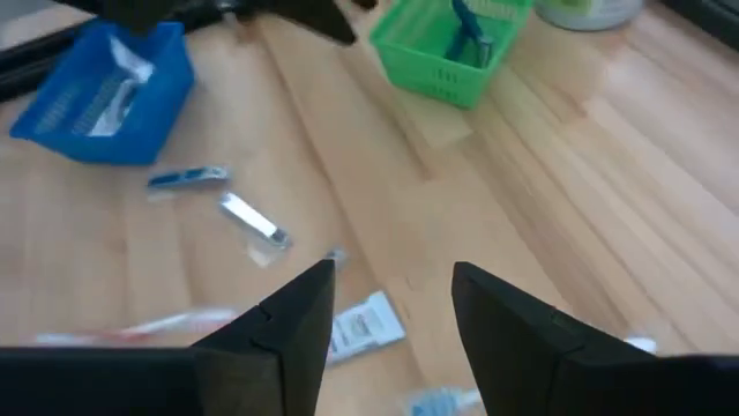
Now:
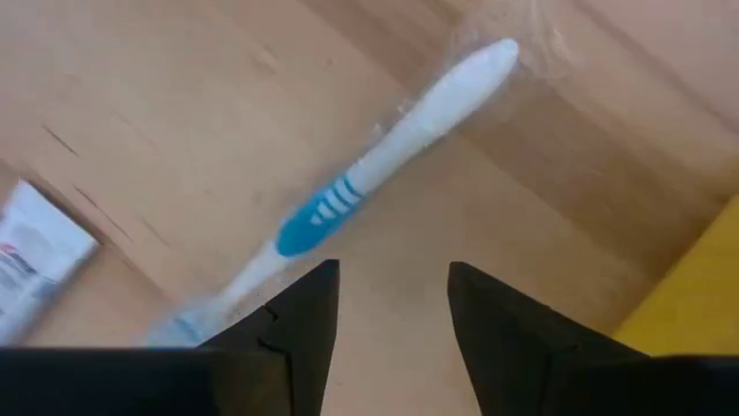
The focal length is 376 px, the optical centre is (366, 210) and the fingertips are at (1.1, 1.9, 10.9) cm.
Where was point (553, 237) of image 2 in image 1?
out of view
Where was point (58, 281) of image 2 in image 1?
[379, 344]
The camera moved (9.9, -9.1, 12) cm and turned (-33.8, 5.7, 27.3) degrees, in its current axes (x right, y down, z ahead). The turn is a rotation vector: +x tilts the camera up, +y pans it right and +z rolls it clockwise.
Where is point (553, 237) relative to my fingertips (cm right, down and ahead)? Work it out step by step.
Match in image 1: out of view, so can't triangulate
Estimated depth ≈ 11.9 cm
Right of the camera = (x - centre x) · depth / focal length = (553 - 366) · 11.9 / 376 = 5.9 cm
Down from the camera = (y - centre y) · depth / focal length = (237 - 210) · 11.9 / 376 = 0.9 cm
From the fingertips = (right, down, depth) - fingertips = (5.9, 0.9, 11.9) - (1.1, 1.9, 10.9) = (4.8, -1.0, 1.0) cm
Would the fingertips close on that exact spot? maybe
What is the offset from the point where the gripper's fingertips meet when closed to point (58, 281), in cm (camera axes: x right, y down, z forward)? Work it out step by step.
Match in image 1: (379, 344)
Lens distortion: small
With the camera's turn undone = (379, 344) rotated by (33.8, -5.7, -27.3) degrees = (348, 112)
Disparity in x = 348 - 58 = 290 px
Pixels from centre = 348 - 366 = -18 px
Depth = (focal length · move right - pixels from centre · move ahead) / disparity = (376 · 9.9 - (-18) · 12) / 290 = (3722.4 - (-216)) / 290 = 3938.4 / 290 = 13.6 cm
Right of the camera ≈ -11.3 cm
Down from the camera ≈ 2.6 cm
From the fingertips = (right, down, depth) - fingertips = (-11.3, 2.6, 13.6) - (1.1, 1.9, 10.9) = (-12.4, 0.7, 2.7) cm
Would the fingertips close on that exact spot? no
